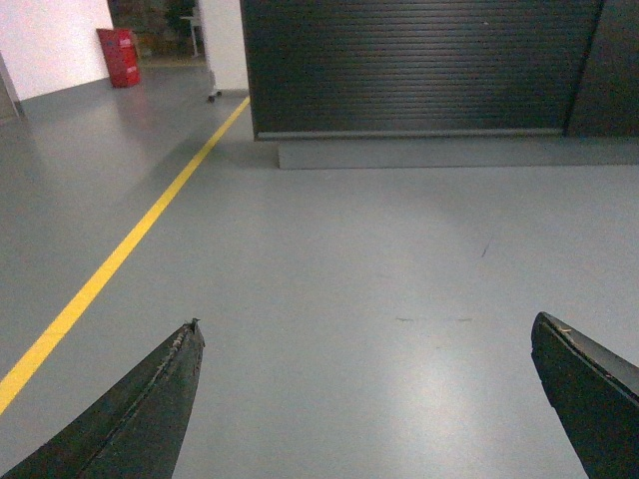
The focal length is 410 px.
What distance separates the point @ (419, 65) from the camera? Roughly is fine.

156 centimetres

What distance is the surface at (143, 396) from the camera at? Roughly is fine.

7 centimetres

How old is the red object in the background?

The photo doesn't show how old the red object is, so I can't tell.

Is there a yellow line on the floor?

Yes, a yellow line runs along the floor.

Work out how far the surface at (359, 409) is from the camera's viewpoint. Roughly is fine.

73 centimetres

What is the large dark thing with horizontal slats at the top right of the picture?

It looks like a closed roller shutter.

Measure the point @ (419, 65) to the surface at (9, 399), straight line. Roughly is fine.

160 centimetres

